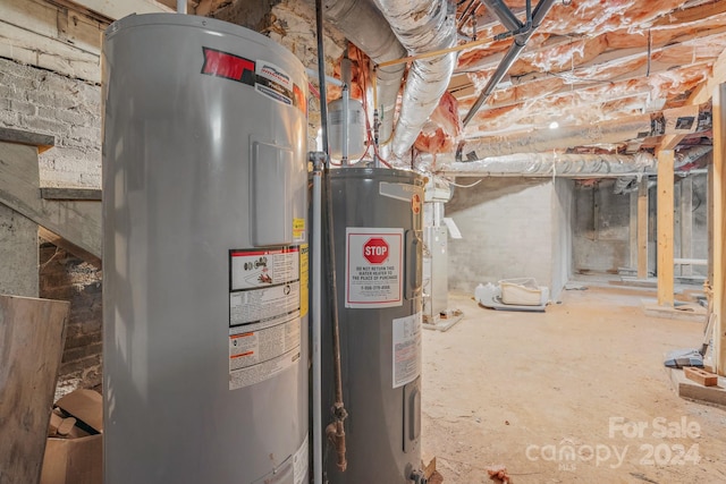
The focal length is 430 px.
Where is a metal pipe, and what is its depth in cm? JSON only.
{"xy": [336, 336], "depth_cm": 168.1}
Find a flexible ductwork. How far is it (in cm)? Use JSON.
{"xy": [591, 134], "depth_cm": 430.8}
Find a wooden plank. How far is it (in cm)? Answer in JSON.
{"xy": [720, 227], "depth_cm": 321.1}
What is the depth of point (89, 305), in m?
2.391
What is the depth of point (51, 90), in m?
2.245
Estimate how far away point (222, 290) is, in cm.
125.1
